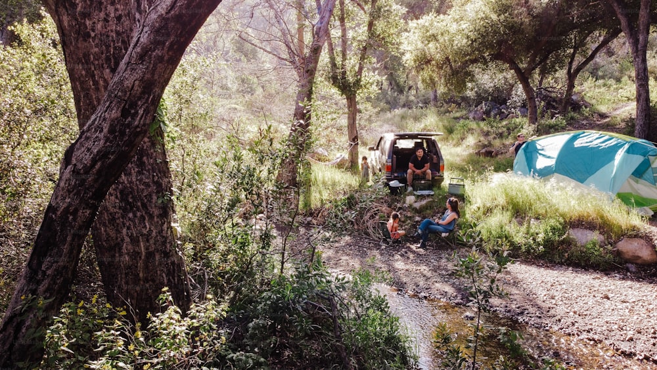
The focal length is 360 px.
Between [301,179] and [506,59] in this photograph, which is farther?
[506,59]

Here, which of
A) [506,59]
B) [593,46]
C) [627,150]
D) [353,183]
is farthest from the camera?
[593,46]

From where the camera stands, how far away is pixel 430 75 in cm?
1490

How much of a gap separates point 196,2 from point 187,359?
6.84 ft

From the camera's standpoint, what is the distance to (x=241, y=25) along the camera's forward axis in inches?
408

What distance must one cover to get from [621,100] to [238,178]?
67.2ft

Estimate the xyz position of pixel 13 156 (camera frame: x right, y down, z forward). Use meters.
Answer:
(-2.95, -0.26, 3.38)

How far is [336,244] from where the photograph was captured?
25.2 ft

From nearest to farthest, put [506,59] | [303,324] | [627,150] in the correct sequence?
1. [303,324]
2. [627,150]
3. [506,59]

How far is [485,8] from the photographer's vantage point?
12.8 meters

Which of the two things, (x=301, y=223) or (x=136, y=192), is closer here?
(x=136, y=192)

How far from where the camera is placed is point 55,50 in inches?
177

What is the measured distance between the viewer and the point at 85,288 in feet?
10.6

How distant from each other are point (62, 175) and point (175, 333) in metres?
1.17

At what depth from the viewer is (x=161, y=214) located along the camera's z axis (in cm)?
277

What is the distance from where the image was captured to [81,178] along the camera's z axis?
2.15 metres

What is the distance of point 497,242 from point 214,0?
6.30 m

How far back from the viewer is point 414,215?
8.19m

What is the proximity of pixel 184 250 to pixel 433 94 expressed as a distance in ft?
73.2

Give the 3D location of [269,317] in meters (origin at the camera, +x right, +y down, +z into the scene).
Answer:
(-0.46, 1.04, 2.83)

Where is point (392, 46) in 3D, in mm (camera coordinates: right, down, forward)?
(2036, -4386, 11508)

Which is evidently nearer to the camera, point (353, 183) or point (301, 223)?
point (301, 223)

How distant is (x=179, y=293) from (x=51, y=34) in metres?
4.15
